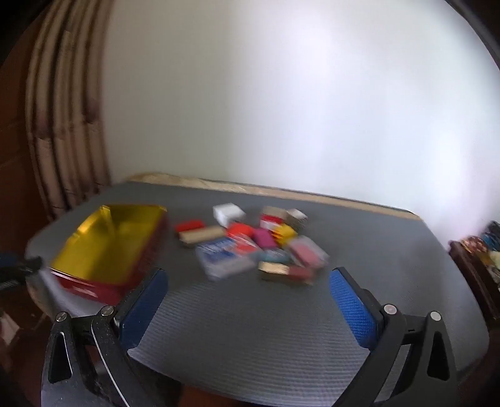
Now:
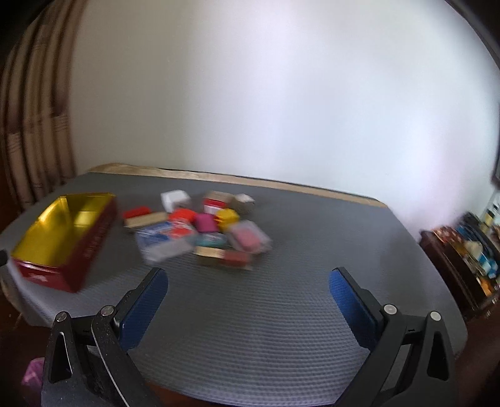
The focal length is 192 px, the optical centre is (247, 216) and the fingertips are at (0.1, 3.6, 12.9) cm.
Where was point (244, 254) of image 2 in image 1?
[306, 269]
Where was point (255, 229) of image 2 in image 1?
[312, 245]
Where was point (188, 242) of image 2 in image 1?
[252, 258]
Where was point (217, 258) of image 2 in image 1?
[281, 274]
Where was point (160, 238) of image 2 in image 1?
[225, 254]
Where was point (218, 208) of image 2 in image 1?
[275, 223]
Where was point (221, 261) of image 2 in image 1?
[285, 276]
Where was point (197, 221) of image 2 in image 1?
[256, 237]
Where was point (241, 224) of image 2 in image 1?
[298, 240]
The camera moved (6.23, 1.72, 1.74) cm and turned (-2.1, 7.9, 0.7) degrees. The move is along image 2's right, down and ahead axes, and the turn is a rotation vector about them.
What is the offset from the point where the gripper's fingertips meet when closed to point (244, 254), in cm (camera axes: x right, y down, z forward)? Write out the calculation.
Same point in image 1: (306, 269)
Lens distortion: too large to triangulate
Estimated depth: about 29.9 cm
Right of the camera = (x - centre x) * depth / focal length = (244 - 247) * 29.9 / 192 = -0.5 cm
Down from the camera = (y - centre y) * depth / focal length = (254 - 216) * 29.9 / 192 = 5.9 cm
Offset = (right, down, depth) - fingertips = (-0.5, 5.9, 29.9) - (0.1, 3.6, 12.9) = (-0.6, 2.3, 17.0) cm
Would closing now pinch that exact spot? no
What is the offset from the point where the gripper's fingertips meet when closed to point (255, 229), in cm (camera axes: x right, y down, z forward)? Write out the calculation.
Same point in image 1: (312, 245)
Lens distortion: too large to triangulate
Estimated depth: about 35.8 cm
Right of the camera = (x - centre x) * depth / focal length = (255 - 247) * 35.8 / 192 = 1.5 cm
Down from the camera = (y - centre y) * depth / focal length = (229 - 216) * 35.8 / 192 = 2.4 cm
Offset = (right, down, depth) - fingertips = (1.5, 2.4, 35.8) - (0.1, 3.6, 12.9) = (1.4, -1.2, 22.9) cm
Would closing now pinch that exact spot? no
